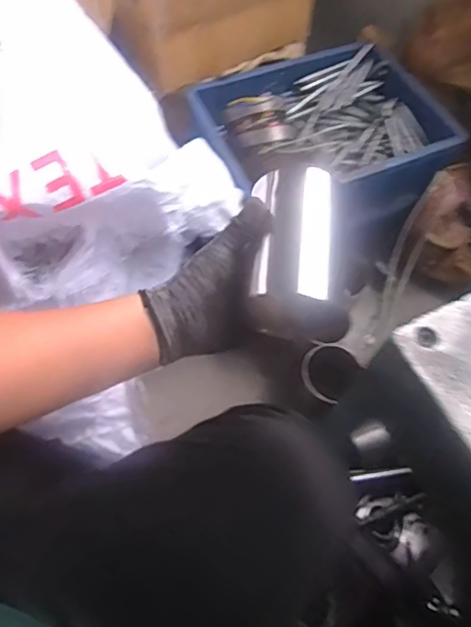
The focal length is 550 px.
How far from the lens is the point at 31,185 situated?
0.534 metres

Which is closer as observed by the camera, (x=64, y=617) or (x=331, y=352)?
(x=64, y=617)

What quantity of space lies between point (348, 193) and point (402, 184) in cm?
12.3

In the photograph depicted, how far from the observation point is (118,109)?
706 millimetres

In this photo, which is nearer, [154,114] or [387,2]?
[154,114]

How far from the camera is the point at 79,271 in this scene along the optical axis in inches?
28.05

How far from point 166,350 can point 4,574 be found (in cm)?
22.0

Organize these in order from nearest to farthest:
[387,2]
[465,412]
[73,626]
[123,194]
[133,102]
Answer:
[73,626]
[465,412]
[123,194]
[133,102]
[387,2]

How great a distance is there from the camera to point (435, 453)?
86.4 centimetres

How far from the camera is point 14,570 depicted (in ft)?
1.556

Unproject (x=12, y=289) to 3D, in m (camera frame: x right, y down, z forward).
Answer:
(-0.254, -0.029, 0.608)

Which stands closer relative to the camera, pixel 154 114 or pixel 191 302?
pixel 191 302

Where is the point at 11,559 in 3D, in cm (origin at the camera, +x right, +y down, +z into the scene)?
(-18.9, 20.2, 48.4)

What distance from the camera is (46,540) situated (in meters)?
0.492

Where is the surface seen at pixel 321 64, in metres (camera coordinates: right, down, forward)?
(0.167, -0.482, 1.002)

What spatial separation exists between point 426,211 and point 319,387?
1.299ft

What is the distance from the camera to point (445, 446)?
33.76 inches

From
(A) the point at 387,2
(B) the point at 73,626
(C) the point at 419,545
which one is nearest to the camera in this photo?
(B) the point at 73,626

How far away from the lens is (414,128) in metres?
0.970

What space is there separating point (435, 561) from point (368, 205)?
1.735ft

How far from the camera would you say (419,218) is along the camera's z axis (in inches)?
40.05

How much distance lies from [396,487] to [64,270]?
1.901ft

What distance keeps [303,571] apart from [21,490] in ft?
0.871
